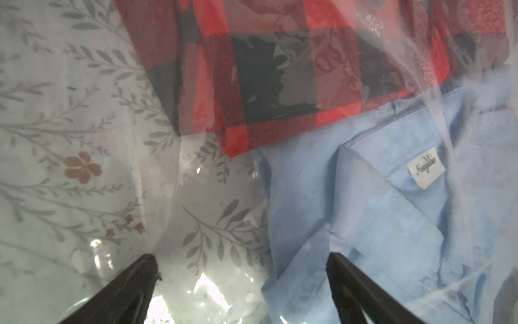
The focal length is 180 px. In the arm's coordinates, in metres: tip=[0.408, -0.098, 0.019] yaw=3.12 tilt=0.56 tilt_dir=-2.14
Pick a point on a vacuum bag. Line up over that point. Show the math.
Vacuum bag: at (224, 289)
Spot straight below the gripper: (239, 250)
Gap right in the picture ≈ -0.009 m
Gap up in the picture ≈ -0.019 m
Picture right, in the arm's axes = (cos(yaw), sin(yaw)) = (cos(3.12), sin(3.12)) = (-1.000, 0.022)
Picture up, in the arm's axes = (-sin(yaw), cos(yaw)) = (-0.022, -1.000)
Move = gap right × picture right + gap up × picture up = -0.009 × (-1.000, 0.022) + (-0.019) × (-0.022, -1.000) = (0.009, 0.019) m
Goal = tip + move = (0.408, -0.098) + (0.009, 0.019) = (0.417, -0.079) m
Length of the move = √(0.009² + 0.019²) = 0.021 m
Lined up before the move (within 0.02 m)? 0.021 ≥ 0.02, so no
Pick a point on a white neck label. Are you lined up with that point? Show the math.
White neck label: at (426, 170)
Spot straight below the gripper: (239, 250)
Gap right in the picture ≈ 0.136 m
Gap up in the picture ≈ 0.043 m
Picture right, in the arm's axes = (cos(yaw), sin(yaw)) = (cos(3.12), sin(3.12)) = (-1.000, 0.022)
Picture up, in the arm's axes = (-sin(yaw), cos(yaw)) = (-0.022, -1.000)
Move = gap right × picture right + gap up × picture up = 0.136 × (-1.000, 0.022) + 0.043 × (-0.022, -1.000) = (-0.137, -0.040) m
Goal = tip + move = (0.408, -0.098) + (-0.137, -0.040) = (0.271, -0.138) m
Length of the move = √((-0.137)² + (-0.040)²) = 0.143 m
Lined up (within 0.02 m)? 0.143 ≥ 0.02, so no
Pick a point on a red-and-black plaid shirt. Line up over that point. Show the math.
Red-and-black plaid shirt: at (280, 83)
Spot straight below the gripper: (239, 250)
Gap right in the picture ≈ 0.022 m
Gap up in the picture ≈ 0.091 m
Picture right, in the arm's axes = (cos(yaw), sin(yaw)) = (cos(3.12), sin(3.12)) = (-1.000, 0.022)
Picture up, in the arm's axes = (-sin(yaw), cos(yaw)) = (-0.022, -1.000)
Move = gap right × picture right + gap up × picture up = 0.022 × (-1.000, 0.022) + 0.091 × (-0.022, -1.000) = (-0.024, -0.091) m
Goal = tip + move = (0.408, -0.098) + (-0.024, -0.091) = (0.384, -0.189) m
Length of the move = √((-0.024)² + (-0.091)²) = 0.094 m
Lined up before the move (within 0.02 m)? 0.094 ≥ 0.02, so no
